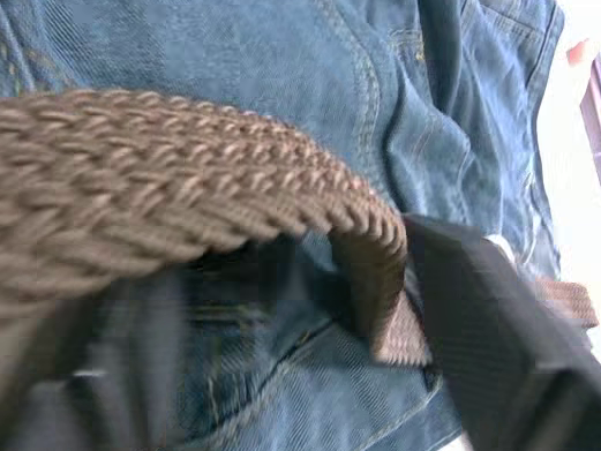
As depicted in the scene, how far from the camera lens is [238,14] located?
119 millimetres

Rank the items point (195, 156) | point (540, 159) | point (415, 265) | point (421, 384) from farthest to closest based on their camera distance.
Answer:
point (540, 159), point (421, 384), point (415, 265), point (195, 156)

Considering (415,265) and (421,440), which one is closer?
(415,265)

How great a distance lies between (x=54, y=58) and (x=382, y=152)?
11.6 cm

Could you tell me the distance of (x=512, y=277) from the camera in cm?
6.8

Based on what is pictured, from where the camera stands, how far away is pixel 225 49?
112mm

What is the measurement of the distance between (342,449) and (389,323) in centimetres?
3.5

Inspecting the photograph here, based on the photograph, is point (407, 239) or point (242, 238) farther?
point (407, 239)

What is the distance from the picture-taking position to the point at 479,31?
0.306 meters

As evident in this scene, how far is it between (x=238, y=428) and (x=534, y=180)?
323 mm

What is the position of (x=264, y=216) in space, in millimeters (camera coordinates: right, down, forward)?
(-5, -1, 65)

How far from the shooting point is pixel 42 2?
87 millimetres

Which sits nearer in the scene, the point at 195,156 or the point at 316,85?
the point at 195,156

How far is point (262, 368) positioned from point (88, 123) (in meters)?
0.062

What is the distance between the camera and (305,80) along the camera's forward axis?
0.139 m

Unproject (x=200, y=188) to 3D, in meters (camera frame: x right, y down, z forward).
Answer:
(-0.013, -0.005, 0.060)

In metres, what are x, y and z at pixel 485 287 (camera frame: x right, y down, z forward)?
(0.027, 0.009, 0.068)

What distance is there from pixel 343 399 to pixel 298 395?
0.041 feet

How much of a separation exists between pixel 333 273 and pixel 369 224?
0.109 ft

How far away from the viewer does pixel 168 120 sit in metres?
0.066

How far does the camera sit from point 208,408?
0.094 m

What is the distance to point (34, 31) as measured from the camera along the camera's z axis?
0.084 meters

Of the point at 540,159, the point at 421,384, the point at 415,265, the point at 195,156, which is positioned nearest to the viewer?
the point at 195,156
